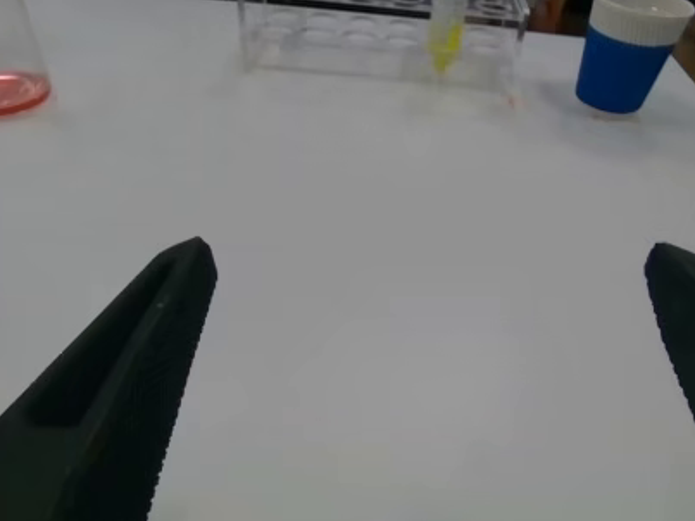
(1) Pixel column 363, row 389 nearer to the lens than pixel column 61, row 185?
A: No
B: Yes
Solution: B
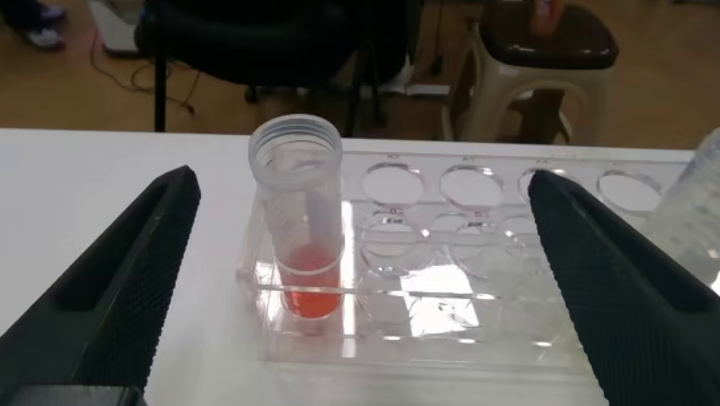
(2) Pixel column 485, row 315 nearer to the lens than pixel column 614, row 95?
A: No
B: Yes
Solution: B
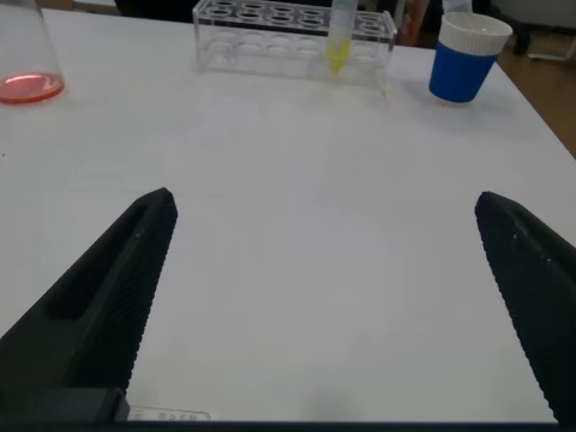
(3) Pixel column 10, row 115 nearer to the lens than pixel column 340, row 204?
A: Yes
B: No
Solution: B
